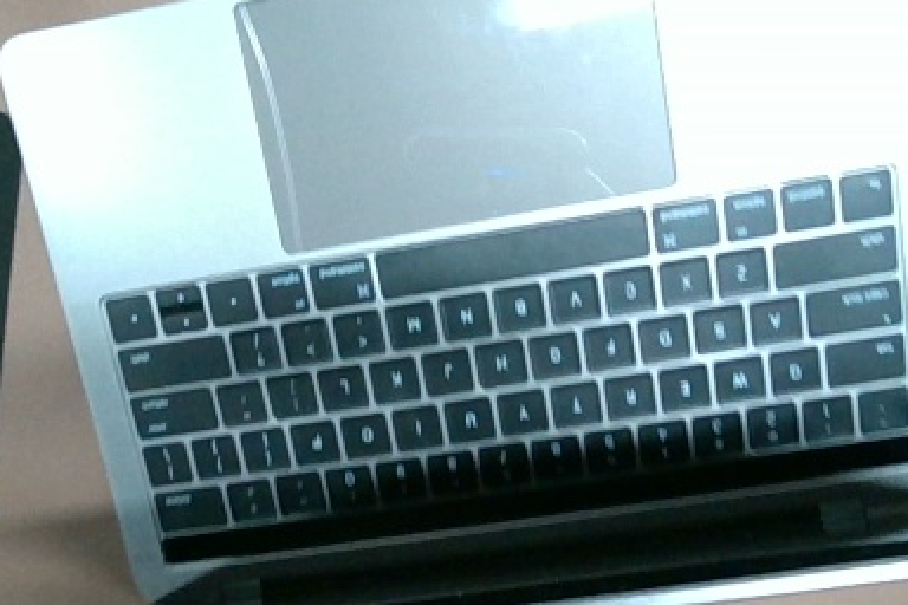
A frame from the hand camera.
Operator: narrower than 0.2 m, the keyboard? Answer in JSON.
Robot: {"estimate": true}
Operator: What's the physical length of the keyboard (m)? Answer in JSON.
Robot: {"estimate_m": 0.270}
Operator: What's the camera's distance to the keyboard (m)? Answer in JSON.
Robot: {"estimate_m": 0.313}
